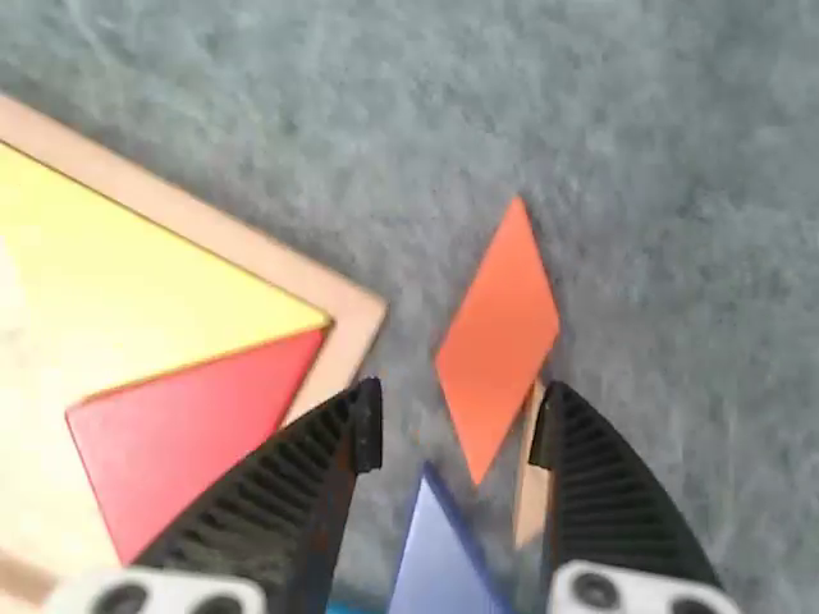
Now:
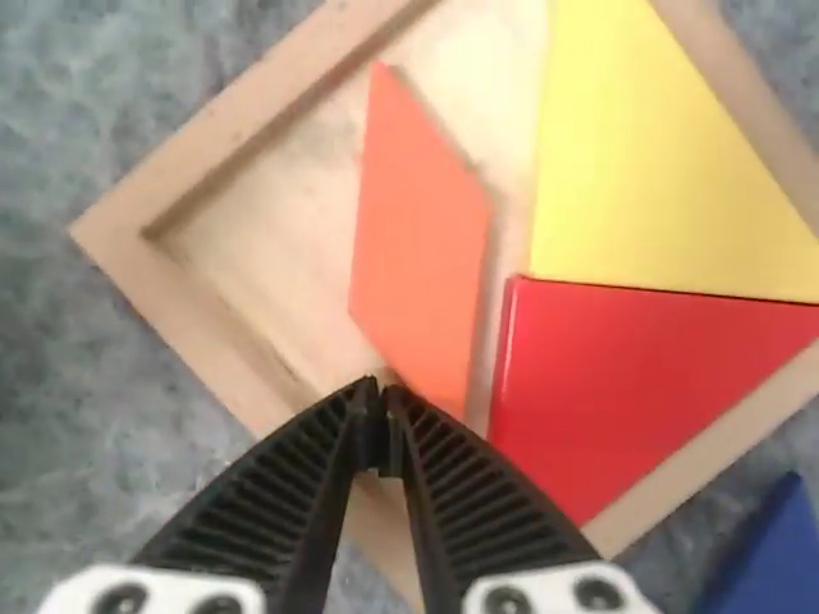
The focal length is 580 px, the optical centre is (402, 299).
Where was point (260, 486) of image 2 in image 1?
on the gripper
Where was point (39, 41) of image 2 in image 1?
out of view
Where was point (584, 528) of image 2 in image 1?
hidden
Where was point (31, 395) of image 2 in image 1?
out of view
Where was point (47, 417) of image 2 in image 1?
out of view
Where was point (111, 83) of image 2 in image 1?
out of view
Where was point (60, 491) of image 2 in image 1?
out of view
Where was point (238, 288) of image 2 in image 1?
out of view
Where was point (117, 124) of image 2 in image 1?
out of view
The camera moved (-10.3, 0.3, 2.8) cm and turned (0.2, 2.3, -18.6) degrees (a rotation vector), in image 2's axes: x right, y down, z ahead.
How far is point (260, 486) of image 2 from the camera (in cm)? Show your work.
Same point in image 1: it moves with the camera, so can't triangulate
Estimated depth: about 9.3 cm
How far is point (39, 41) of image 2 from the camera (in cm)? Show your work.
Same point in image 1: out of view, so can't triangulate
Estimated depth: about 11.7 cm
